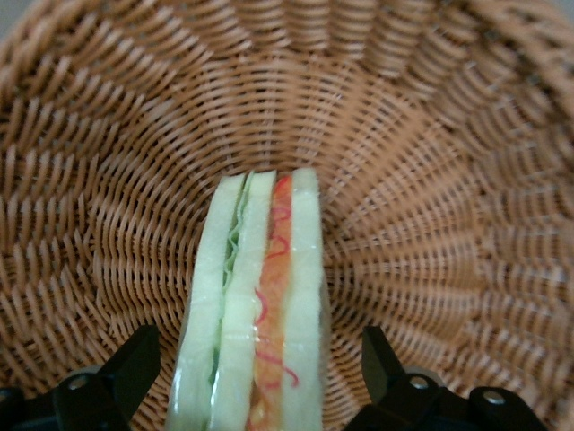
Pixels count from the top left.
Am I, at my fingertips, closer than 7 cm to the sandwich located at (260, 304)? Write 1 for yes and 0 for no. 1
